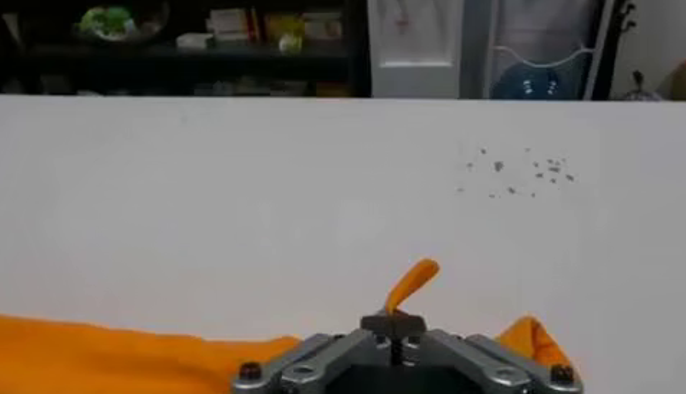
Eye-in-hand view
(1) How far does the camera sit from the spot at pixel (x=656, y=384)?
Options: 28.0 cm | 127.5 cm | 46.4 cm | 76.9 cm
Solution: 28.0 cm
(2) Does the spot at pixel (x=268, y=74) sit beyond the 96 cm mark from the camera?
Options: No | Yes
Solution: Yes
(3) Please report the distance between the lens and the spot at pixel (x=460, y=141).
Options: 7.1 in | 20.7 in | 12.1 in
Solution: 20.7 in
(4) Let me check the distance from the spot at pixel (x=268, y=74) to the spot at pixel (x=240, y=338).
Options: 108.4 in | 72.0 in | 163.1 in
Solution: 72.0 in
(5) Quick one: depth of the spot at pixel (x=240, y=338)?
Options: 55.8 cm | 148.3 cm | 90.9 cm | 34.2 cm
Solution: 34.2 cm
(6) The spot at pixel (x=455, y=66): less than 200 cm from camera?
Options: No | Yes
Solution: Yes
